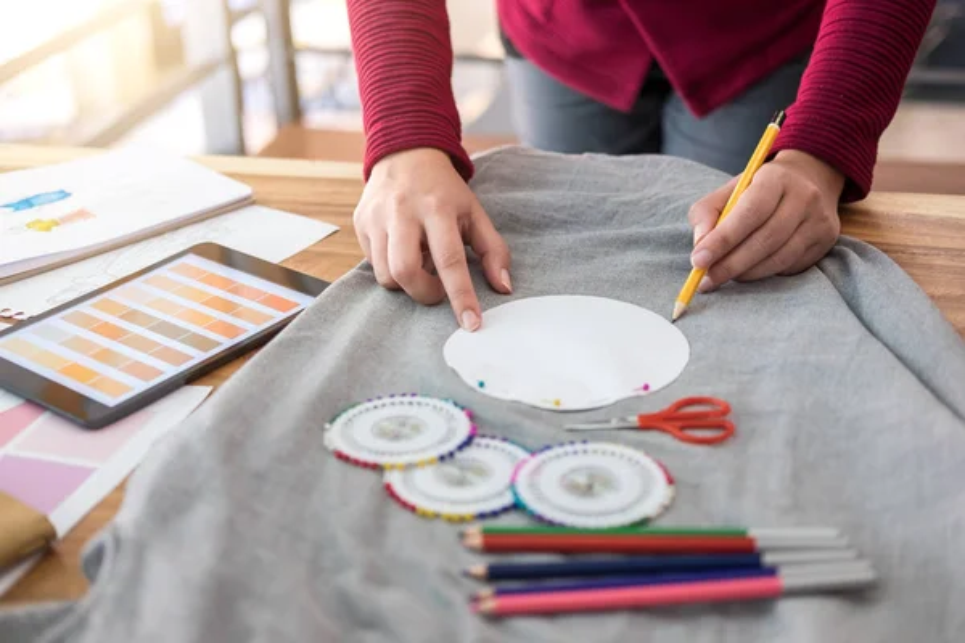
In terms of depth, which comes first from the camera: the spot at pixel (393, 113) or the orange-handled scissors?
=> The orange-handled scissors
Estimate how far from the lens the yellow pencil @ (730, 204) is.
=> 1034 mm
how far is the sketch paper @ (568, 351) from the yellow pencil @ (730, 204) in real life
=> 185 mm
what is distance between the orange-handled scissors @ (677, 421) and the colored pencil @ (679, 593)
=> 149 mm
